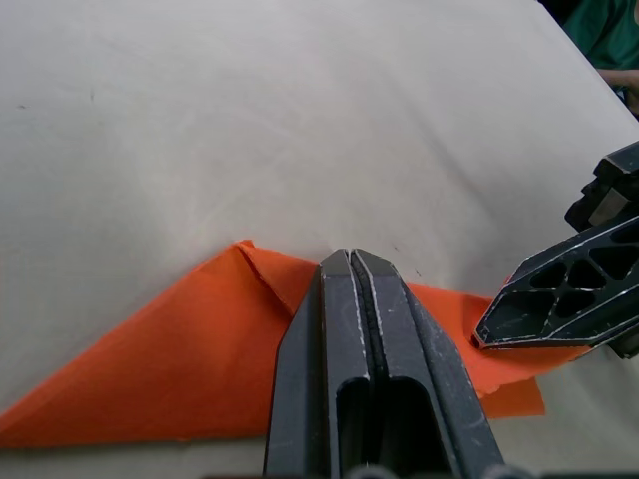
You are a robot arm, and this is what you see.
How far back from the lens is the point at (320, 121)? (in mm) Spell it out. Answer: one hundred thirty-nine millimetres
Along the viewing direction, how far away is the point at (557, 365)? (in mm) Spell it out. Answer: one hundred seventeen millimetres
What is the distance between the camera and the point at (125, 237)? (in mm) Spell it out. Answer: eighty-nine millimetres
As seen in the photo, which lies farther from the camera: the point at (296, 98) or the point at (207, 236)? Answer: the point at (296, 98)
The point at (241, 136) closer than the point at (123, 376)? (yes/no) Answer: no
